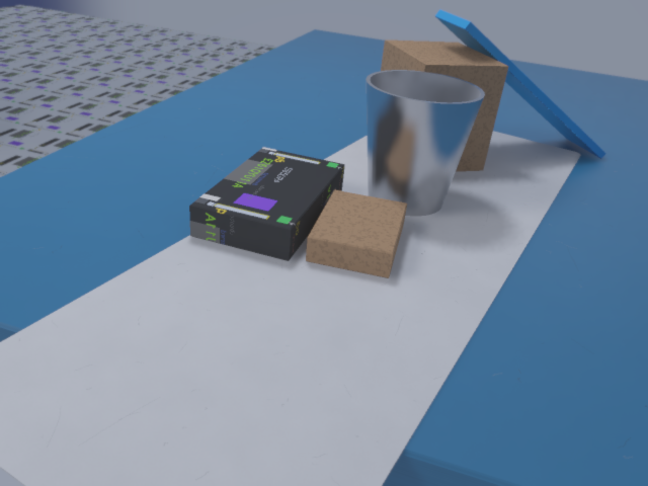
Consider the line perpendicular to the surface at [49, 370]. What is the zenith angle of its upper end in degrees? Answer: 0
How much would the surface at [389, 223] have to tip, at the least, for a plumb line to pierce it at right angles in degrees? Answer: 0
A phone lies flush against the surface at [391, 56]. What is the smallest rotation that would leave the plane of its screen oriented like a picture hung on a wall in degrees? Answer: 0
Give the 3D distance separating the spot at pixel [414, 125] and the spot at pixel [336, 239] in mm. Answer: 107
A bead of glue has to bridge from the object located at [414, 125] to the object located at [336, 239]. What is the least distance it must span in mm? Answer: 15
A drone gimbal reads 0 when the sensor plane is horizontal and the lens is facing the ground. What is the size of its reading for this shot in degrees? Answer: 60
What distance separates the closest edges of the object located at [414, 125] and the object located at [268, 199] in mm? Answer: 19
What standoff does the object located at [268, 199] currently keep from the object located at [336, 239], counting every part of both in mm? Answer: 4
